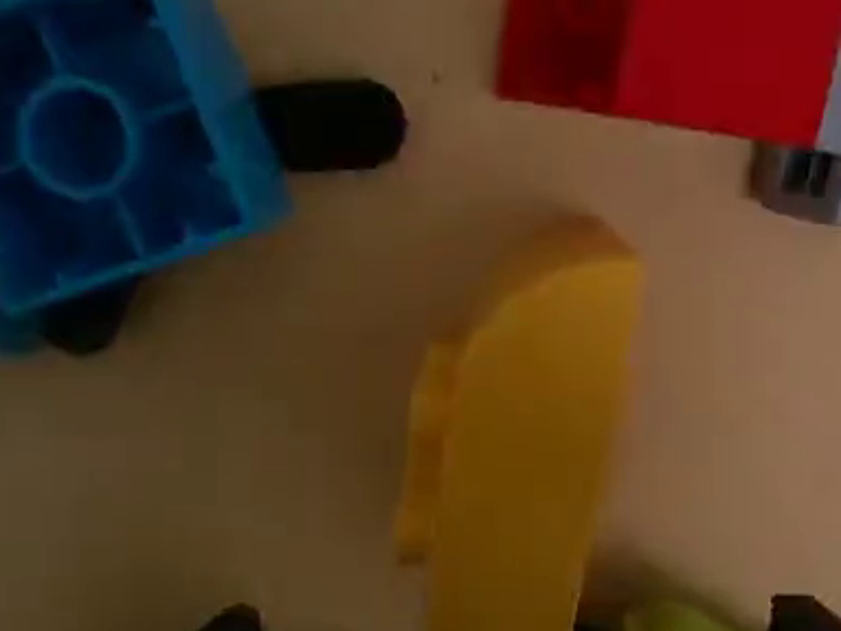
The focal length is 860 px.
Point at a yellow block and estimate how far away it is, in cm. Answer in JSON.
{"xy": [532, 462], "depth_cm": 10.3}
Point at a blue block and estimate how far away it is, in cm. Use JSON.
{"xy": [82, 133], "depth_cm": 9.9}
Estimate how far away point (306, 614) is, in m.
0.142
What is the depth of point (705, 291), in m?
0.129
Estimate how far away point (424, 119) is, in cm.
12.1
